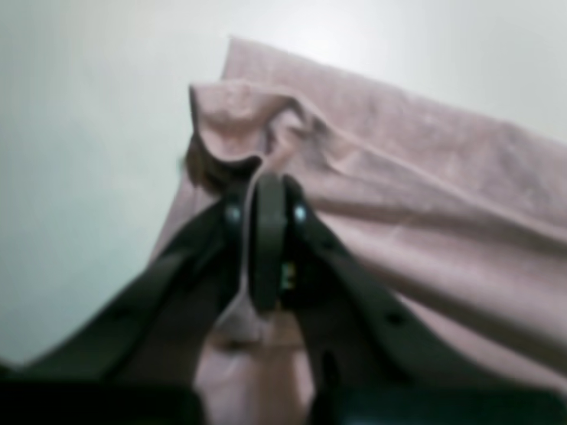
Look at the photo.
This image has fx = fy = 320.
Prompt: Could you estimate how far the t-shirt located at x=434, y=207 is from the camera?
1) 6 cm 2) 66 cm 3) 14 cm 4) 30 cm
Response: 3) 14 cm

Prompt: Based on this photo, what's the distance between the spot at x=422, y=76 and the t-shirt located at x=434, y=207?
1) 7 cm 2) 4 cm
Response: 1) 7 cm

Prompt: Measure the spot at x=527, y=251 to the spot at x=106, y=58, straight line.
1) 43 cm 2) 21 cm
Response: 2) 21 cm

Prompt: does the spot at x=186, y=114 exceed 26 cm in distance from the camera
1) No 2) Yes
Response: 1) No

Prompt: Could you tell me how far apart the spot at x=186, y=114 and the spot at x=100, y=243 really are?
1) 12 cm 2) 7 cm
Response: 2) 7 cm

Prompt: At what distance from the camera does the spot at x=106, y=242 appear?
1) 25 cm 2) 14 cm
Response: 2) 14 cm

